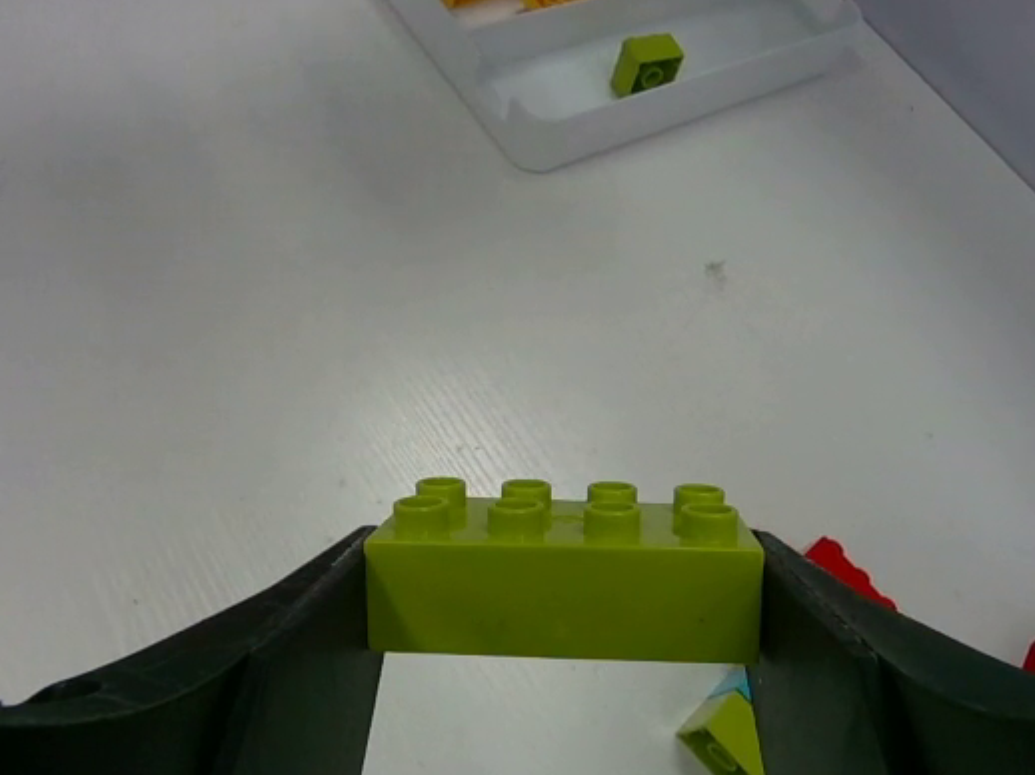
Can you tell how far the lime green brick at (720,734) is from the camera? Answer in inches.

11.2

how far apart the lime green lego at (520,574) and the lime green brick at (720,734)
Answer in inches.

7.6

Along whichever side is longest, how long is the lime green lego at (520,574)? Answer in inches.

2.5

